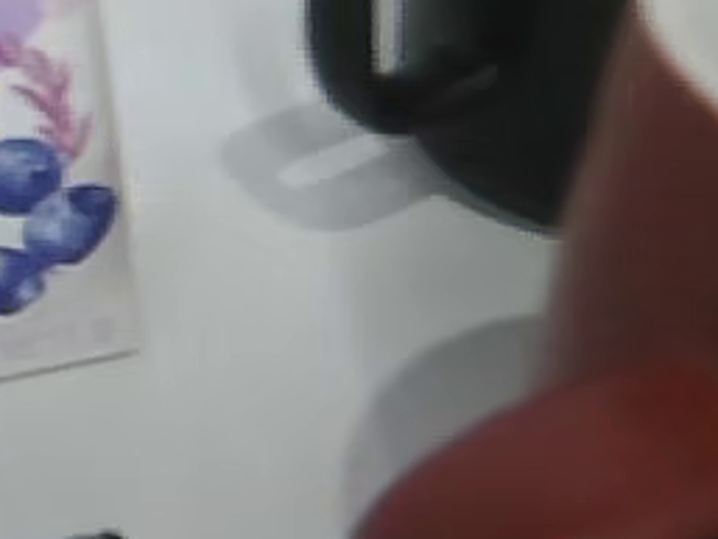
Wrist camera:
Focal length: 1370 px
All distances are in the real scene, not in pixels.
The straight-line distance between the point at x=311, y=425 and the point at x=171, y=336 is 29 mm.
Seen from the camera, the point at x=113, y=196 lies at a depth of 189 mm.
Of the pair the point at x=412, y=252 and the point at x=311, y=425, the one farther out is the point at x=412, y=252.
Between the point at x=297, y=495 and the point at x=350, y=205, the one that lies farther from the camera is the point at x=350, y=205.
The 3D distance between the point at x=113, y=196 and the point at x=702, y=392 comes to 104 mm.
